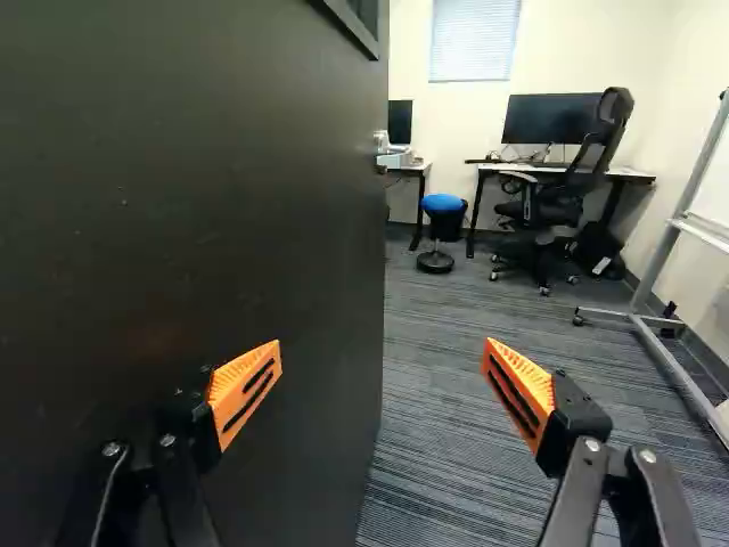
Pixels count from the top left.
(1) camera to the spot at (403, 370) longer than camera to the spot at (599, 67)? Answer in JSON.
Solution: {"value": false}
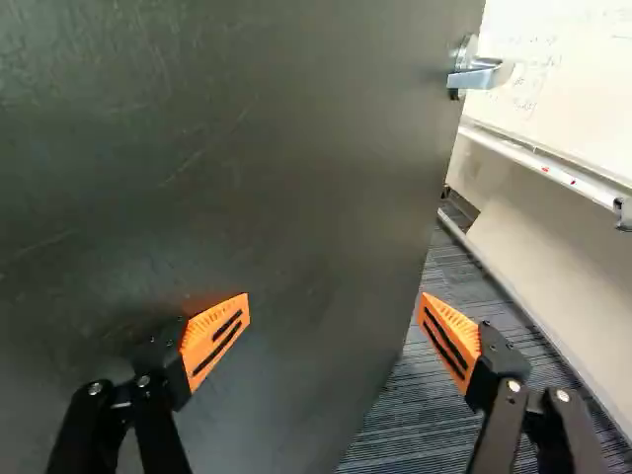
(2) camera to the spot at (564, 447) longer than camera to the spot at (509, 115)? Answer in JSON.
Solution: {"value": false}
